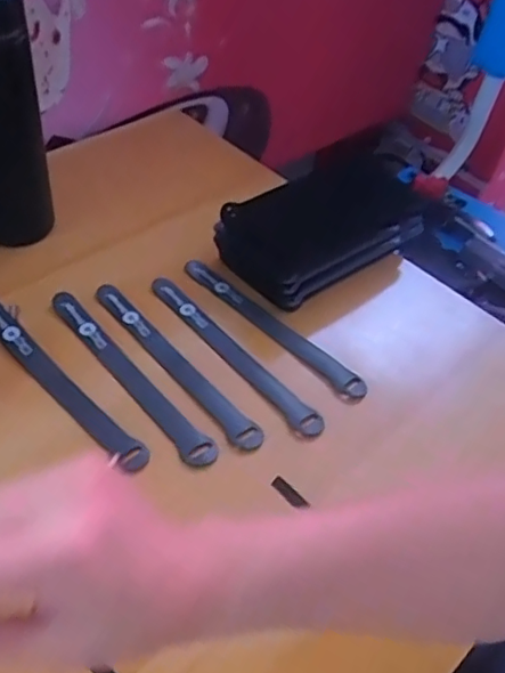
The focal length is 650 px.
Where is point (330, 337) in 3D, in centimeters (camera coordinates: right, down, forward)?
(7.2, 0.1, 60.9)

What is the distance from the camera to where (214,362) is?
534mm

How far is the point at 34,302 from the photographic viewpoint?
1.845ft

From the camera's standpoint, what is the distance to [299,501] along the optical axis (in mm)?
451

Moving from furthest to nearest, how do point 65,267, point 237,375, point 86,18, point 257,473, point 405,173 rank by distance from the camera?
point 405,173, point 86,18, point 65,267, point 237,375, point 257,473

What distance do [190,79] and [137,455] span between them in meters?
0.585

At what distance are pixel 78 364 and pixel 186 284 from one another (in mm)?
133

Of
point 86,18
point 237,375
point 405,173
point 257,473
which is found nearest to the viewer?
point 257,473

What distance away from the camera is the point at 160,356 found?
52.6 centimetres

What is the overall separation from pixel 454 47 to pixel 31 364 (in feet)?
4.327

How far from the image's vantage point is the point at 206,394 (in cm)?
50.3

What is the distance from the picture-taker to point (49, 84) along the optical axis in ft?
2.383

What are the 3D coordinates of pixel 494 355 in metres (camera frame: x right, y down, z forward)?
(0.219, 0.017, 0.597)

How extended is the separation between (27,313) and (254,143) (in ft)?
1.917

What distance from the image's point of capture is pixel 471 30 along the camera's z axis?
1515mm

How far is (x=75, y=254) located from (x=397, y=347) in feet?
1.044

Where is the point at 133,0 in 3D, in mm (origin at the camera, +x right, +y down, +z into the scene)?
(-140, -395, 780)

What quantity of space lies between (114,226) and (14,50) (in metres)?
0.179

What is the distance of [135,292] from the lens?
58.8 cm

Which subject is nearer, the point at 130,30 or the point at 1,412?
the point at 1,412

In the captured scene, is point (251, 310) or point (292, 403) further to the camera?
point (251, 310)

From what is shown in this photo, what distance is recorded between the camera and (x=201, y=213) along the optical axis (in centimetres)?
66.1

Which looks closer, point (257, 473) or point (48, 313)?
point (257, 473)
